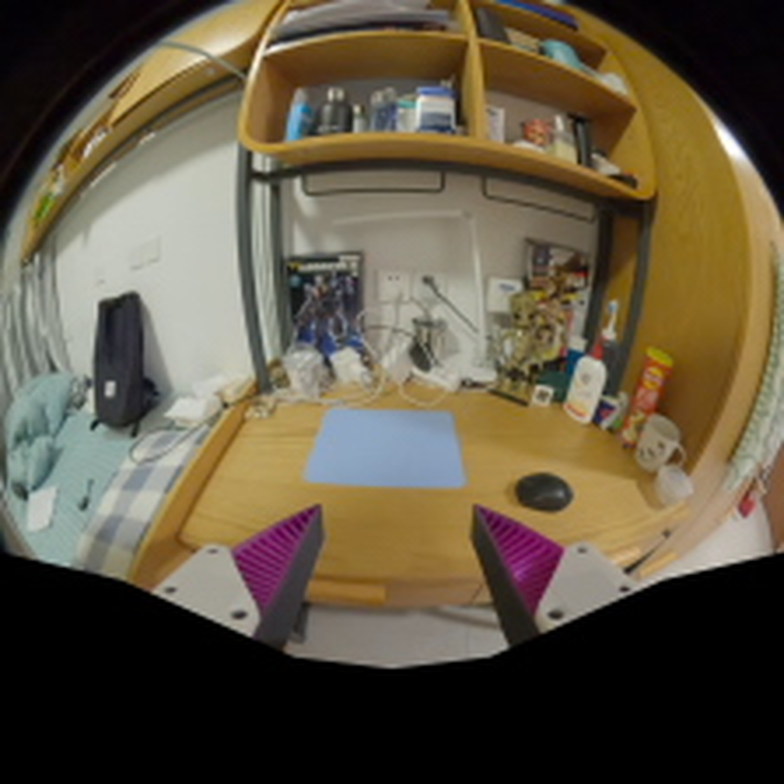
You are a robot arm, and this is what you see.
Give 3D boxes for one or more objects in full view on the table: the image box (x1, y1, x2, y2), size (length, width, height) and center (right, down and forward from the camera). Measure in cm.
- black computer mouse: [514, 472, 574, 511]; [9.4, 5.5, 3.5]; [23.6, 15.8, 41.7] cm

